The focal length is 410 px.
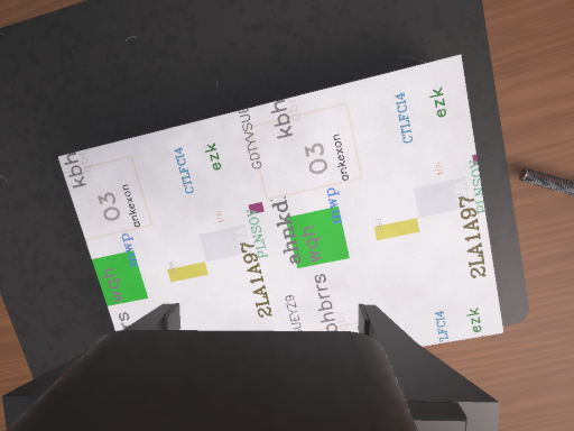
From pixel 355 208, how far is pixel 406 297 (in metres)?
0.057

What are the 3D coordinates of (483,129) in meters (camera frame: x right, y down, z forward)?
(0.114, -0.050, 0.240)

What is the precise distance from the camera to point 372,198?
0.218 metres

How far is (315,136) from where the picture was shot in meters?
0.215

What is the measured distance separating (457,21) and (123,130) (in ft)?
0.676

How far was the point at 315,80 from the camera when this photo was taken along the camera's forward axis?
0.798 ft

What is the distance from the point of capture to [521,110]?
23.7 cm

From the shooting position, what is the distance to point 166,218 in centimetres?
23.0

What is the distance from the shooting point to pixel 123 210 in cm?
23.2

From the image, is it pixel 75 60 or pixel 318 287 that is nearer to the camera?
pixel 318 287

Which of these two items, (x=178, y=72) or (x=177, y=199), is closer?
(x=177, y=199)

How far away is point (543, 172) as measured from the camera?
0.796 ft

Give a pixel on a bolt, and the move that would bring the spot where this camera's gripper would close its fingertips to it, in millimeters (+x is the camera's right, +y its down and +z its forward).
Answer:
(547, 181), offset (154, -58, 76)

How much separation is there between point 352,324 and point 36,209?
0.711 ft

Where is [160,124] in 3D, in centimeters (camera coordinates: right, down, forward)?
(-7.8, -5.6, 25.6)

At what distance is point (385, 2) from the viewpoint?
0.760 feet

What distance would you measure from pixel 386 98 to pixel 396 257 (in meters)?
0.083

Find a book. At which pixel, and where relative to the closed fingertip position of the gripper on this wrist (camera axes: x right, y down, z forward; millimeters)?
(301, 213), offset (15, -39, 65)

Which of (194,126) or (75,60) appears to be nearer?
(194,126)
